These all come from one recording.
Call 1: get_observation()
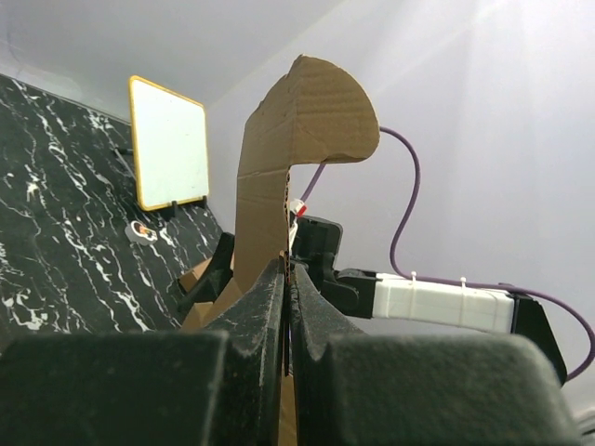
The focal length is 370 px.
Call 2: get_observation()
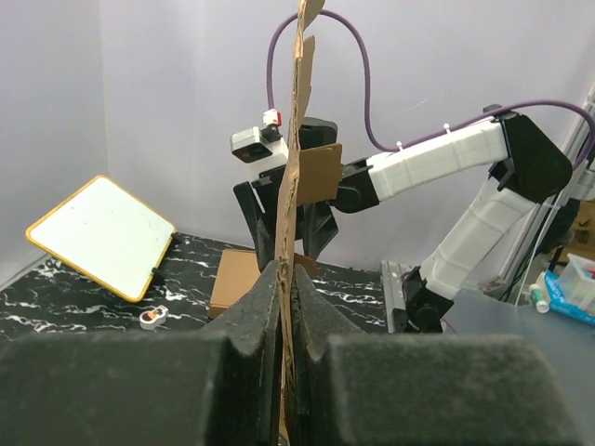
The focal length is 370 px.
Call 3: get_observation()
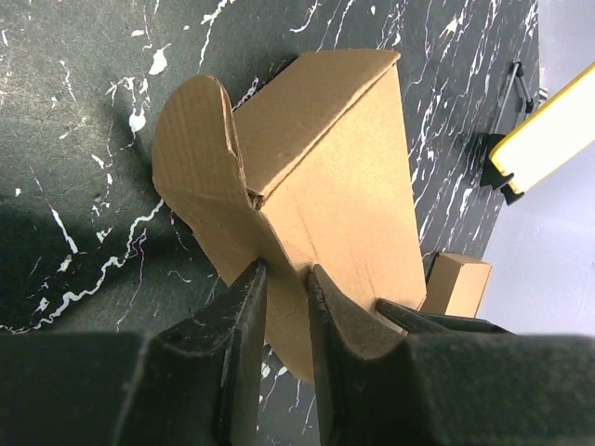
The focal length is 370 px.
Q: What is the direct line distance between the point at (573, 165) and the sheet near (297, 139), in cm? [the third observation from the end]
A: Straight line: 80.1 cm.
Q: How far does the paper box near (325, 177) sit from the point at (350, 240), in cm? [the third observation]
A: Roughly 3.9 cm in a straight line.
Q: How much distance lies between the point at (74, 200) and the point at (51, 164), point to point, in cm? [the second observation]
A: It comes to 13.3 cm.
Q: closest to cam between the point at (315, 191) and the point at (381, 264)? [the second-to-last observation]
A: The point at (315, 191) is the nearer one.
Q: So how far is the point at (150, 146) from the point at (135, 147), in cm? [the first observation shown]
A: Roughly 4.0 cm in a straight line.
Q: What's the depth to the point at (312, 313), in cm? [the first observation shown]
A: Approximately 9.1 cm.
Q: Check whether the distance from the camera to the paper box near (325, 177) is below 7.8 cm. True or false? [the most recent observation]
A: False
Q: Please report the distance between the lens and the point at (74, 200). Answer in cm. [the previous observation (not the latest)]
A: 70.0 cm or so.
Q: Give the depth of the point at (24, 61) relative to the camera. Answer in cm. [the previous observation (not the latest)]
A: Looks like 65.1 cm.
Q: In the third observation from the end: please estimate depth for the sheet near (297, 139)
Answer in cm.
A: Close to 13.5 cm.
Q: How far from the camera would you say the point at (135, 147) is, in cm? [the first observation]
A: That's 56.2 cm.
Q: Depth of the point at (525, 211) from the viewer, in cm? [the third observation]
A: Its depth is about 68.1 cm.
